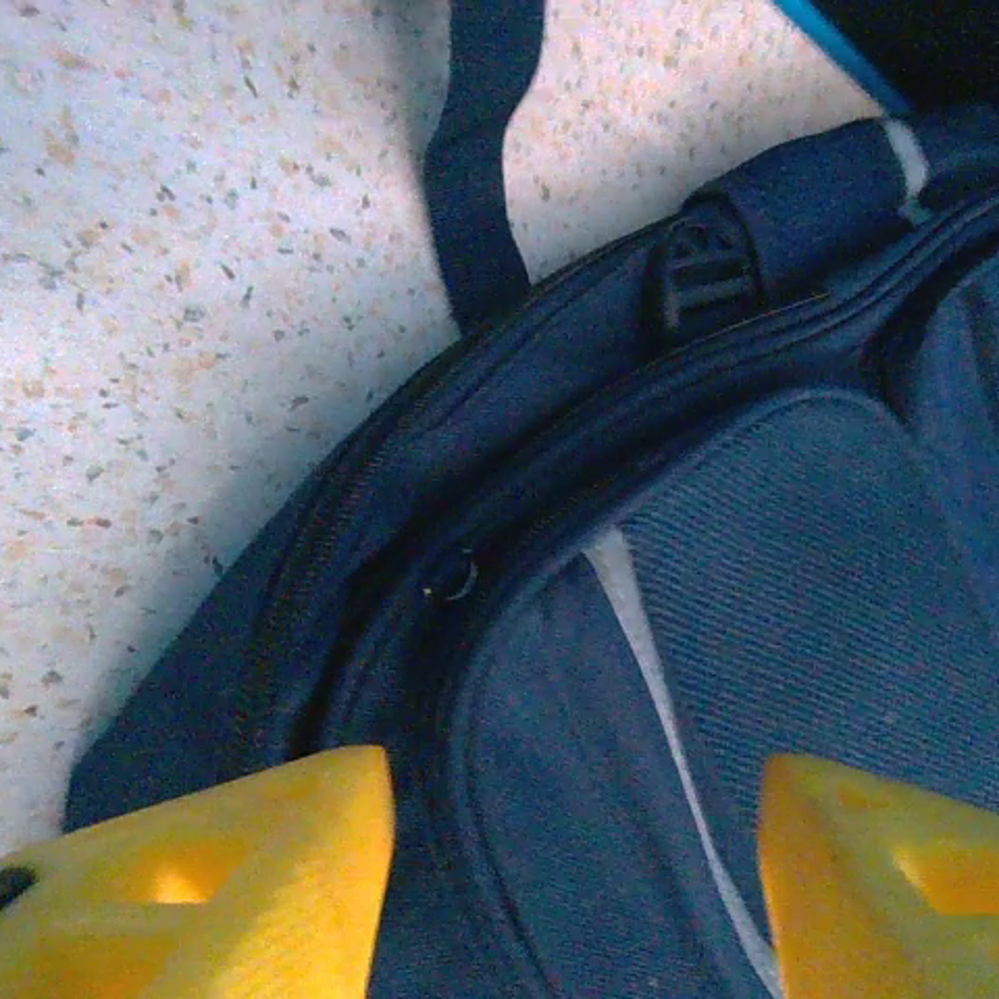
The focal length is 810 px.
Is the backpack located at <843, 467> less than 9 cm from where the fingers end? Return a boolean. false
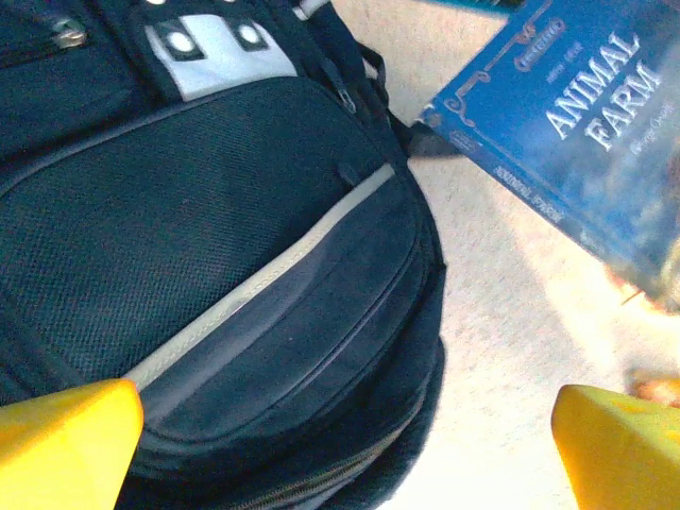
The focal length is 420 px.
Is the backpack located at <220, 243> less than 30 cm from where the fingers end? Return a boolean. true
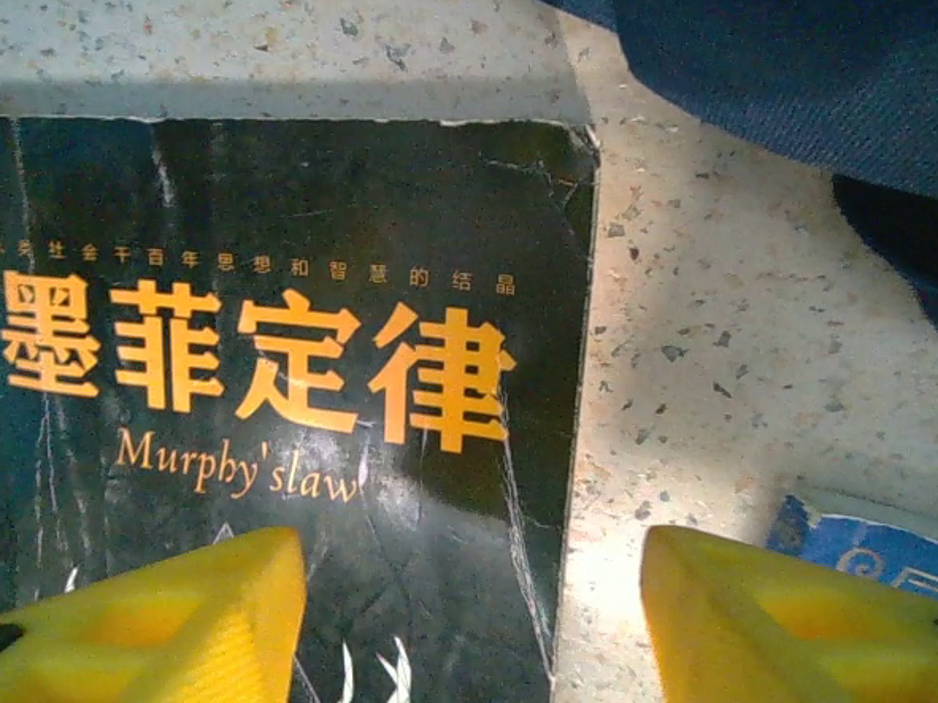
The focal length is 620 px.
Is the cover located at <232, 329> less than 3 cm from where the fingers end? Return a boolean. false
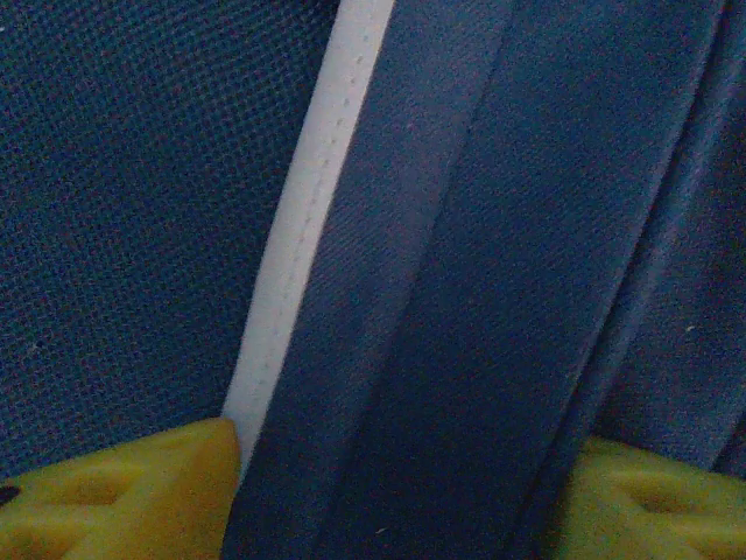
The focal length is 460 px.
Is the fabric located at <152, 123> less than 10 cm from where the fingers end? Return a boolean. true
